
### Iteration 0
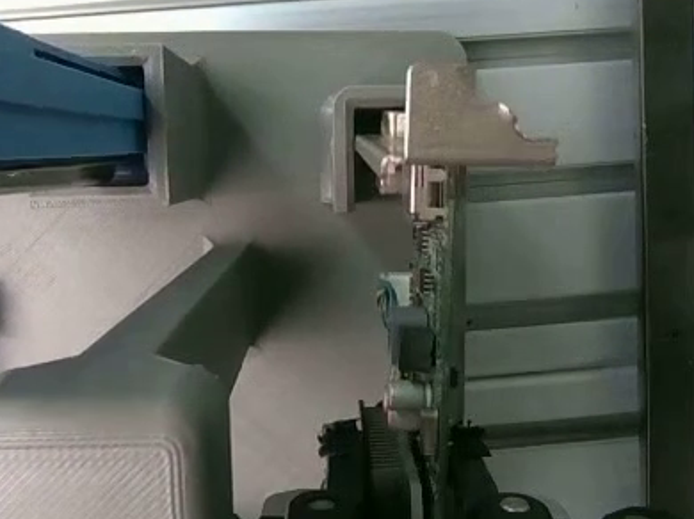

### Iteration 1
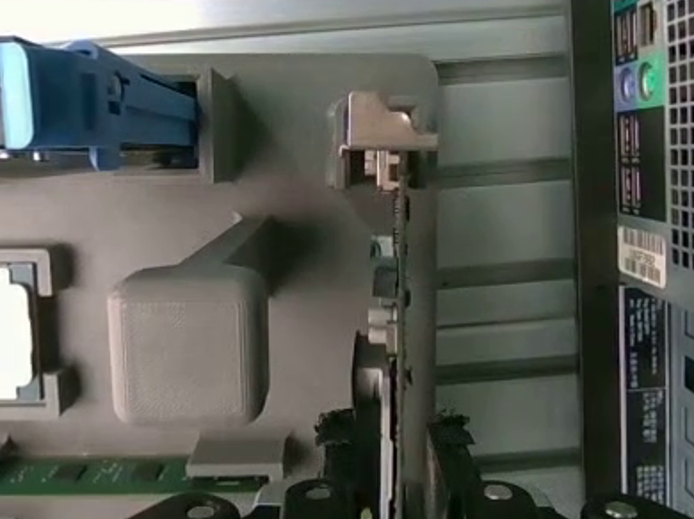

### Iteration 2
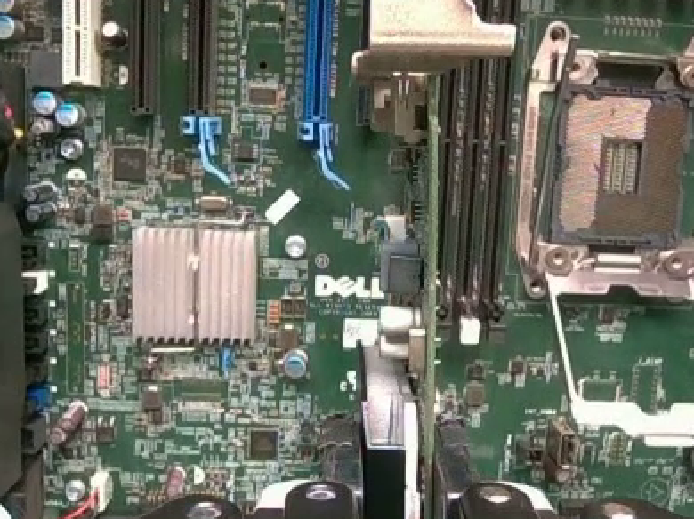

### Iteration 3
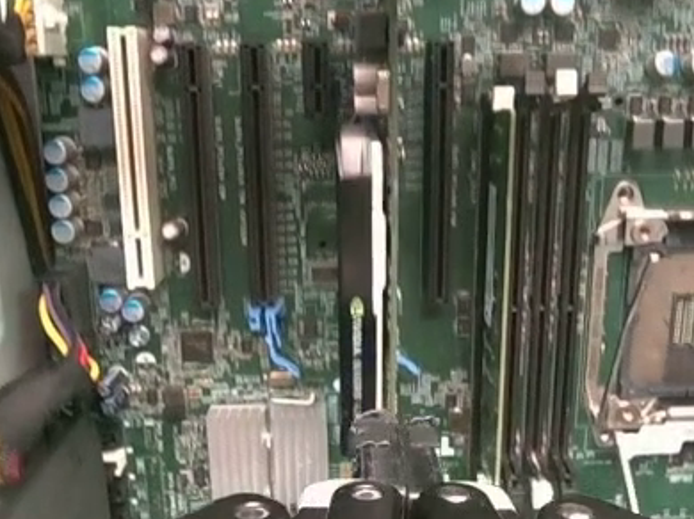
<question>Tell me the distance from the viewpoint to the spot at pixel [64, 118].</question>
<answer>The distance from the camera to the spot at pixel [64, 118] is 9.3 in.</answer>
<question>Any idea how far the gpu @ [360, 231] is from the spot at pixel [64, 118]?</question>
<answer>The gpu @ [360, 231] and the spot at pixel [64, 118] are 4.9 in apart.</answer>
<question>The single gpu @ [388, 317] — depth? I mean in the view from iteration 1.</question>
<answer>The single gpu @ [388, 317] appears at a camera distance of 8.0 in.</answer>
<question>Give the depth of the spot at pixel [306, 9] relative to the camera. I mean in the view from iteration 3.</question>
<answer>The distance between the lens and the spot at pixel [306, 9] is 9.0 in.</answer>
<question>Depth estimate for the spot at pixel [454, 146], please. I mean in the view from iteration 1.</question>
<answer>The spot at pixel [454, 146] sits 10.6 in from the camera.</answer>
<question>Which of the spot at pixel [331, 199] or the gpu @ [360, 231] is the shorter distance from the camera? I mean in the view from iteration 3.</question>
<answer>Weighing the spot at pixel [331, 199] against the gpu @ [360, 231] for camera distance, the nearer is the gpu @ [360, 231].</answer>
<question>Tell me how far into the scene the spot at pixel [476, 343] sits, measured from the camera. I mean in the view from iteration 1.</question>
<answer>Seen from the camera, the spot at pixel [476, 343] lies at a depth of 11.1 in.</answer>
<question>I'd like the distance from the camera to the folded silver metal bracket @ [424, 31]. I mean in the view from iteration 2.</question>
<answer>Relative to the camera, the folded silver metal bracket @ [424, 31] sits at a depth of 4.9 in.</answer>
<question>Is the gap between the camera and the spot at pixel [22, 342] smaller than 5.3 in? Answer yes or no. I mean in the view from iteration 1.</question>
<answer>no</answer>
